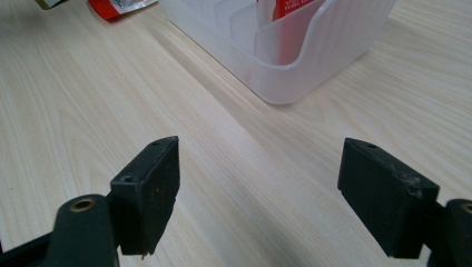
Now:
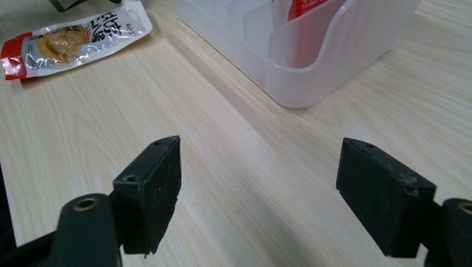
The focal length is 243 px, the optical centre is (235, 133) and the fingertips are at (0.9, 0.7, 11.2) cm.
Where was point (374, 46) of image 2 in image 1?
[352, 46]
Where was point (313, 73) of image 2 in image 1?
[296, 70]
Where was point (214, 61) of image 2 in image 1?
[201, 60]
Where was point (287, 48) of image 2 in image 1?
[271, 46]
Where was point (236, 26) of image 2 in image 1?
[223, 25]
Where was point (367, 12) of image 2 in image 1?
[344, 14]
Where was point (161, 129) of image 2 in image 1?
[149, 125]
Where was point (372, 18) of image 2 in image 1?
[349, 19]
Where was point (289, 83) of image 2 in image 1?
[274, 80]
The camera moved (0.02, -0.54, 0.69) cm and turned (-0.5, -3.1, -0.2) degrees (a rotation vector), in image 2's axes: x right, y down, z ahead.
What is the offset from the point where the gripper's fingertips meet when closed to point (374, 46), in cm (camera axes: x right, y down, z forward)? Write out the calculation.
Match in image 1: (352, 46)
Lens distortion: small
Without the rotation = (352, 46) rotated by (0.5, 3.1, 0.2) degrees = (369, 42)
Parallax in x = 369 − 374 = -5 px, too small to triangulate
Depth ≈ 18.6 cm
Right of the camera ≈ 10.7 cm
Down from the camera ≈ -6.8 cm
Offset = (right, down, depth) − fingertips = (10.7, -6.8, 18.6) − (0.9, 0.7, 11.2) = (9.8, -7.5, 7.4) cm
Between the fingers? no
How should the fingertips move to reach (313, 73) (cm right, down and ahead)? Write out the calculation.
Match in image 1: (296, 70)
Lens distortion: small
Without the rotation = (296, 70) rotated by (0.5, 3.1, 0.2) degrees = (311, 67)
Parallax in y = 67 − 73 = -6 px, too small to triangulate
Depth ≈ 15.2 cm
Right of the camera = (x − centre x) × depth ÷ focal length = (313 − 235) × 15.2 ÷ 243 = 4.9 cm
Down from the camera = (y − centre y) × depth ÷ focal length = (73 − 133) × 15.2 ÷ 243 = -3.8 cm
Offset = (right, down, depth) − fingertips = (4.9, -3.8, 15.2) − (0.9, 0.7, 11.2) = (4.0, -4.5, 4.0) cm
Between the fingers? no
